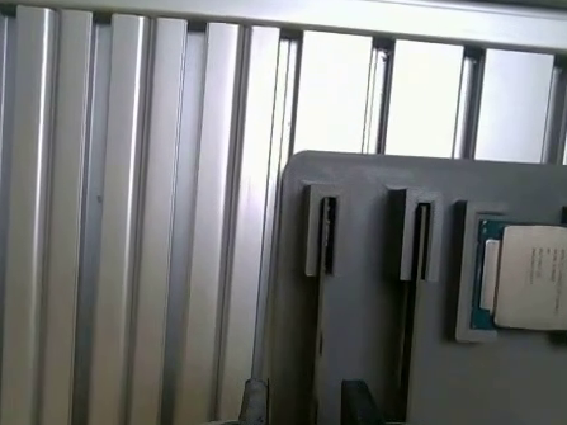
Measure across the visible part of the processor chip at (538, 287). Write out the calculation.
Actual size ≈ 4.3 cm
Opposite edges: (536, 330), (541, 225)
Apparent size = √((541 - 536)² + (330 - 225)²) = 105 px
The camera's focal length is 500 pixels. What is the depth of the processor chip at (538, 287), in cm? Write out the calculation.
Distance = focal length × actual size / apparent size = 500 × 4.3 / 105 = 20.5 cm
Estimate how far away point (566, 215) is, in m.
0.21
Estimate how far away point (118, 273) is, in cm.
21.6
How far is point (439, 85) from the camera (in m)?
0.21
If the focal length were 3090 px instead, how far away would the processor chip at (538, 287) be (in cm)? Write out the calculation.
Distance = focal length × actual size / apparent size = 3090 × 4.3 / 105 = 126.5 cm
